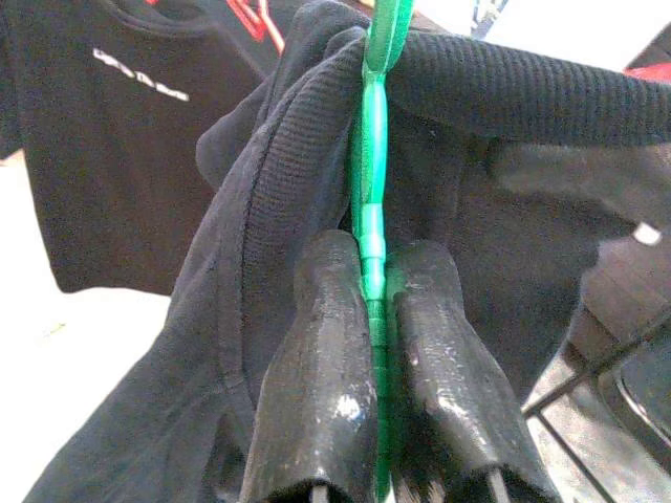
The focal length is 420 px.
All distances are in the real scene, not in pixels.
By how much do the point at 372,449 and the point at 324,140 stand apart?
7.3 centimetres

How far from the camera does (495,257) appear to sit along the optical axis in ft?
0.47

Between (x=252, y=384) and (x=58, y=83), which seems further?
(x=58, y=83)

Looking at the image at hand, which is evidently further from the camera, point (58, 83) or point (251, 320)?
point (58, 83)

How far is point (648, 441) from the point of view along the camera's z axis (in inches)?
25.94

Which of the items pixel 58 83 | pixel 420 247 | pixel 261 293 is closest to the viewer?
pixel 420 247

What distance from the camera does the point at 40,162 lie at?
0.55m

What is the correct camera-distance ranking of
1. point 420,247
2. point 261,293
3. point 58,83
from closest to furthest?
point 420,247 < point 261,293 < point 58,83

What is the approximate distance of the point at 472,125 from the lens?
0.343 feet

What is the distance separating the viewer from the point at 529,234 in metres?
0.14

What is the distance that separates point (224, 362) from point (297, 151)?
7.8cm

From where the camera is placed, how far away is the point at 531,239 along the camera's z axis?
14.1 cm

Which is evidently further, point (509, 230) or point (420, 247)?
point (509, 230)

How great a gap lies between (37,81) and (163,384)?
0.48m

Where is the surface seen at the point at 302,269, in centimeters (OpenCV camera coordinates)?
(-0.6, 0.3, 8.6)

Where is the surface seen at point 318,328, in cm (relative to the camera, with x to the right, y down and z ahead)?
(-0.2, 1.1, 6.4)

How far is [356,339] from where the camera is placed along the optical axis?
0.06m

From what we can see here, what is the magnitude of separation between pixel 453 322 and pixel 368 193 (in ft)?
0.12

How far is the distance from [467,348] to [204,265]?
0.302 ft

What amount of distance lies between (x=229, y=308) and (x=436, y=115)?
8.1 cm

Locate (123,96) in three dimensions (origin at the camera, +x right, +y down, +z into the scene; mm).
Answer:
(-228, -173, 451)

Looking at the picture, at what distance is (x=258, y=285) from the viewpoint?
0.411 feet

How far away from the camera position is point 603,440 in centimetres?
100.4
